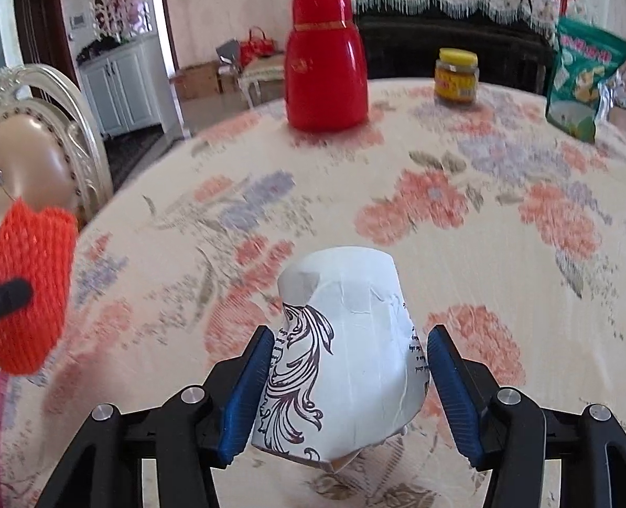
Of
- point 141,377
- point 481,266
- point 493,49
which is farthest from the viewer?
point 493,49

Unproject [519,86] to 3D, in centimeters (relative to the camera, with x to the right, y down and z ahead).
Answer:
(154.8, -131.6, 186.7)

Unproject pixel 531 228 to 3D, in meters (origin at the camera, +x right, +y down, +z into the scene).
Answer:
(0.236, -0.029, 0.292)

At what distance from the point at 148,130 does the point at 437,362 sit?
354.6cm

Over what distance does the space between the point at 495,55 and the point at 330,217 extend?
223.3cm

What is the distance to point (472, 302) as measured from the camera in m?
0.240

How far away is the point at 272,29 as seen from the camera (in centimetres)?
305.7

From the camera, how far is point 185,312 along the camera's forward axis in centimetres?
26.6

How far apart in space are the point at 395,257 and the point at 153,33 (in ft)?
10.826

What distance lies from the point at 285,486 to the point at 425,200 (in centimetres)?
30.6

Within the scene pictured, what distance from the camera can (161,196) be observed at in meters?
0.407

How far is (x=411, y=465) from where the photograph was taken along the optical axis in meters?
0.161

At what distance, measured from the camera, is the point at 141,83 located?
93.88 inches

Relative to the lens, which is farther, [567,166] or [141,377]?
[567,166]

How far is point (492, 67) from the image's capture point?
1.729 meters

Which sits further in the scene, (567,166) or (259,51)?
(259,51)

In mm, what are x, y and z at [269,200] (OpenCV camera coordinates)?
(-51, -62, 369)

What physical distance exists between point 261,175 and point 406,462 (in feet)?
1.176

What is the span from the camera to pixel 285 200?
0.364 metres

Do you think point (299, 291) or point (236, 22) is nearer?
point (299, 291)

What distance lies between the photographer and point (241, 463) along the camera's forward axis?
174mm

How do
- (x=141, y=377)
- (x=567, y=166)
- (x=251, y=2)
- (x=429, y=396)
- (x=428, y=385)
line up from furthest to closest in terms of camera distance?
(x=251, y=2)
(x=567, y=166)
(x=141, y=377)
(x=429, y=396)
(x=428, y=385)

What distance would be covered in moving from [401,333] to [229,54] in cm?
398.9
